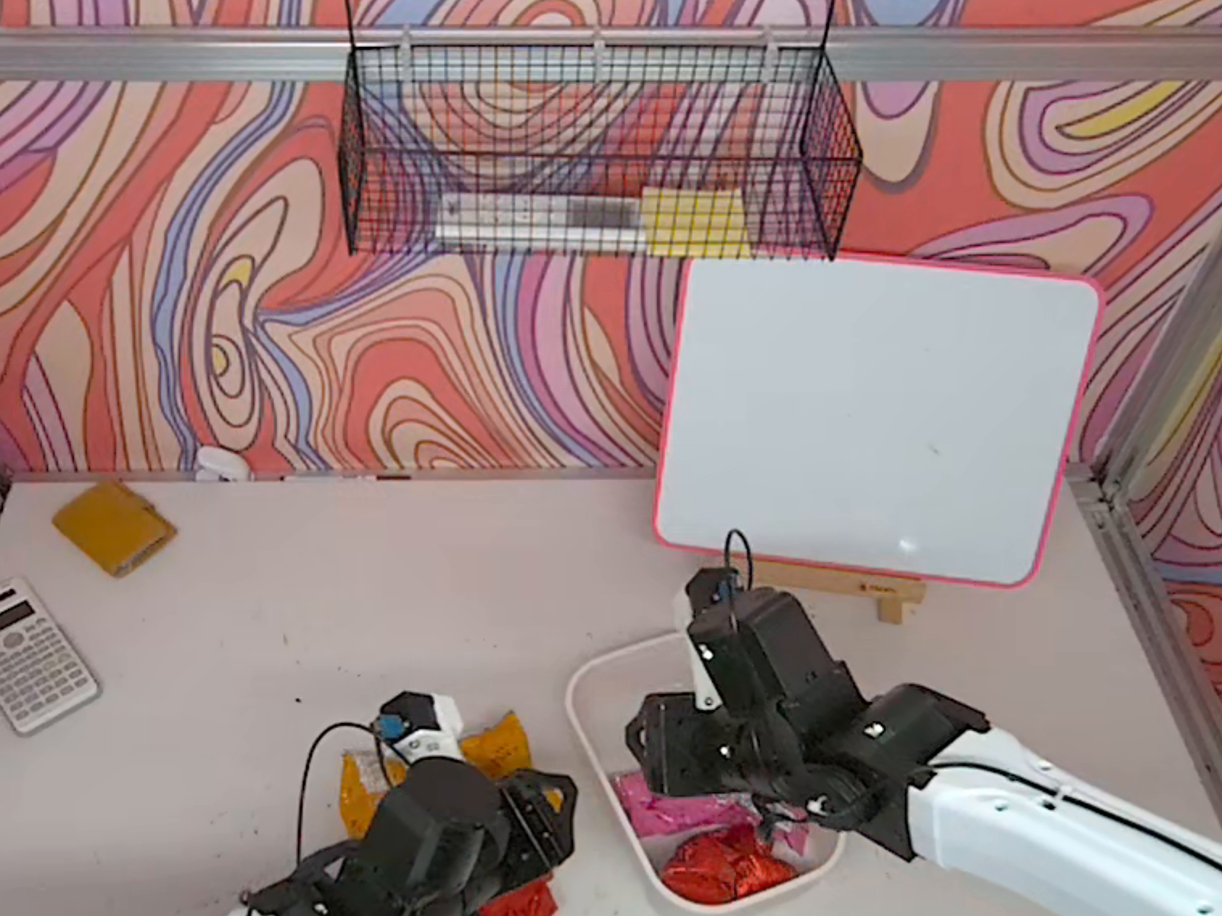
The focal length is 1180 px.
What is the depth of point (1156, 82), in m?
0.96
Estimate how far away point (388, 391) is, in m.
1.19
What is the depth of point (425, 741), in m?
0.79
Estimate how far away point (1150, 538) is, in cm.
121.7
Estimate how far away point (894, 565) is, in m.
1.07
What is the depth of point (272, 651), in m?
1.09
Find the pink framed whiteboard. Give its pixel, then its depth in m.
(875, 419), 1.027 m
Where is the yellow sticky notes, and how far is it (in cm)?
(685, 221), 83.6 cm
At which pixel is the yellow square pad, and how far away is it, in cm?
(119, 528), 118.0 cm
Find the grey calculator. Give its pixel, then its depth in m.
(18, 651), 1.069 m
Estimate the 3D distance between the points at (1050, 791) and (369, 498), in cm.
81.9
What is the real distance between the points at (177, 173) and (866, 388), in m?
0.62
